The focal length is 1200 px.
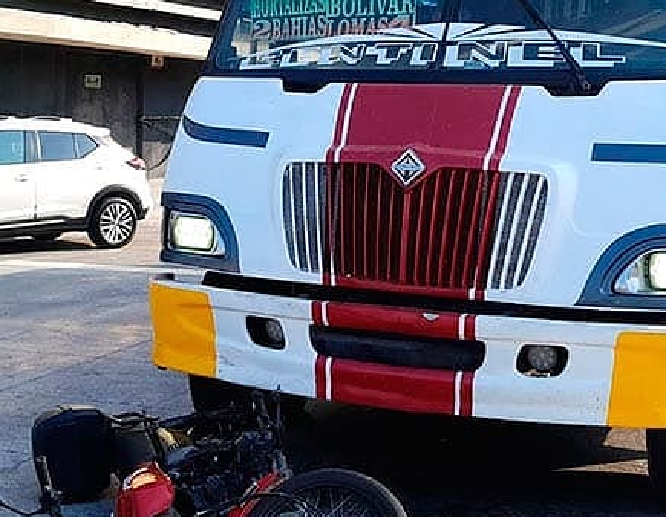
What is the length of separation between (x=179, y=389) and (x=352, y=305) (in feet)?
9.42

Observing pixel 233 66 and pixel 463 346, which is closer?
pixel 463 346

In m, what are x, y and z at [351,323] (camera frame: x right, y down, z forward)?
(0.07, 0.25, 4.57)

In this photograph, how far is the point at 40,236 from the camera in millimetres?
14922

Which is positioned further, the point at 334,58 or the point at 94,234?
the point at 94,234

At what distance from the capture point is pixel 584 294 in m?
4.34

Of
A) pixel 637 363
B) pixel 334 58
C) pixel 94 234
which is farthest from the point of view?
pixel 94 234

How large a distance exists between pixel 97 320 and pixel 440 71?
17.2 feet

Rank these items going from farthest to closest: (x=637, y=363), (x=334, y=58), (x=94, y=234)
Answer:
(x=94, y=234), (x=334, y=58), (x=637, y=363)

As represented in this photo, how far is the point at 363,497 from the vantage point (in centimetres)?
401

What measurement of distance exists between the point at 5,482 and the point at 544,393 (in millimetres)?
2541

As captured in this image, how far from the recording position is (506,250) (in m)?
4.39

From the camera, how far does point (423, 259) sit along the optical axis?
14.7ft

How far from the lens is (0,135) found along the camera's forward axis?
14456mm

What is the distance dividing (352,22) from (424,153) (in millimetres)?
1100

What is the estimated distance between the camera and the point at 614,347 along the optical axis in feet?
14.1

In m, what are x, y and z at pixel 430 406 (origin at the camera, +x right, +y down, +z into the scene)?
(0.36, 0.55, 4.51)

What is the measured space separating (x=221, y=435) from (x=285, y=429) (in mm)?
1630

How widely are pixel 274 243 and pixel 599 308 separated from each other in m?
1.27

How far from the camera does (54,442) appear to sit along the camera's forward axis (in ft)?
15.8

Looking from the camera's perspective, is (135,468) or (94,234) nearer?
(135,468)

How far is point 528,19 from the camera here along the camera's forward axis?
16.4ft

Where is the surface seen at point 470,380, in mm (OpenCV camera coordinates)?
(504, 446, 4442)
